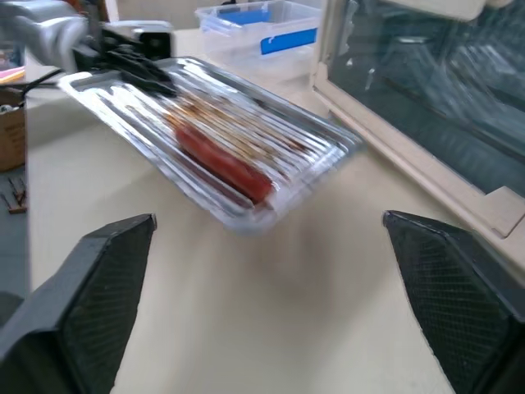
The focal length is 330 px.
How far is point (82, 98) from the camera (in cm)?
25.1
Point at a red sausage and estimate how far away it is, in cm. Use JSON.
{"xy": [243, 176], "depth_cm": 18.7}
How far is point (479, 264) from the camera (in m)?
0.064
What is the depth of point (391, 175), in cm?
32.4
